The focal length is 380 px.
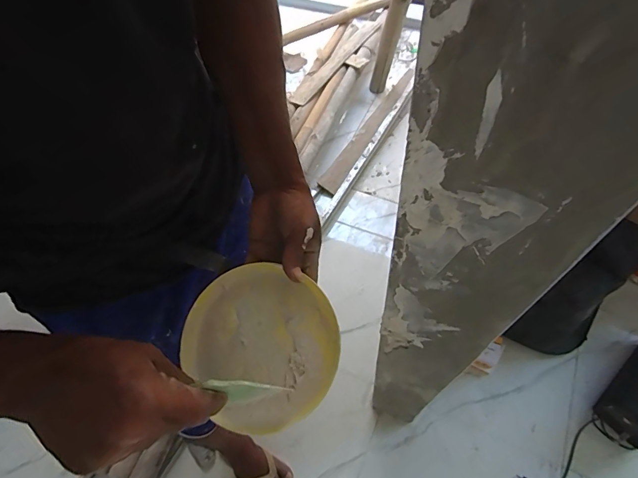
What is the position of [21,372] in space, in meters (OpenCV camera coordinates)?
(-0.209, 0.094, 0.282)

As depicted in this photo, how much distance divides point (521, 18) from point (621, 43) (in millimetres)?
35

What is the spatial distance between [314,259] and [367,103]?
1506 millimetres

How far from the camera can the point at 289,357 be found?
43.3 cm

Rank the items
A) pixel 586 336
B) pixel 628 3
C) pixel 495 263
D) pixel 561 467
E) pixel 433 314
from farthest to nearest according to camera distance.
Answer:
1. pixel 586 336
2. pixel 561 467
3. pixel 433 314
4. pixel 495 263
5. pixel 628 3

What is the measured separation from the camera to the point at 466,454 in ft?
3.436

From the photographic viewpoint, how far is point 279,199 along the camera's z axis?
17.10 inches

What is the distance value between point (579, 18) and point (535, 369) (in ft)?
4.031

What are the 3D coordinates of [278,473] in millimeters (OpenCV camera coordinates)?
(-107, 628, 1032)

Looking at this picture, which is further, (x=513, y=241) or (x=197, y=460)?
(x=197, y=460)

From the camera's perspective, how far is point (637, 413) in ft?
3.134

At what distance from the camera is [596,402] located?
1.066 metres

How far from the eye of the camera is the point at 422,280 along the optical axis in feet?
1.125

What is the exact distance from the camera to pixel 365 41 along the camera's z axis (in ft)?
5.722

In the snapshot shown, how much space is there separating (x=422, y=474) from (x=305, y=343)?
85.6 centimetres

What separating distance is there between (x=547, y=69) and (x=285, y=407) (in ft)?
1.268

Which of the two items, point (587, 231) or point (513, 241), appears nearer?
point (587, 231)

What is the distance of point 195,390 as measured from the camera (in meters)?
0.298

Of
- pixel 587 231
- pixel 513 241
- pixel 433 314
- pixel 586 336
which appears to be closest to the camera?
pixel 587 231

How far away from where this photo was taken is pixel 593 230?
0.698 ft

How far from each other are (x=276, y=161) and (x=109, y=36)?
185mm

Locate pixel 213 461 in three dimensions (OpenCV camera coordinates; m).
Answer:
(-0.289, 0.618, 1.079)

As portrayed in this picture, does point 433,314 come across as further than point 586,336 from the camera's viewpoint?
No
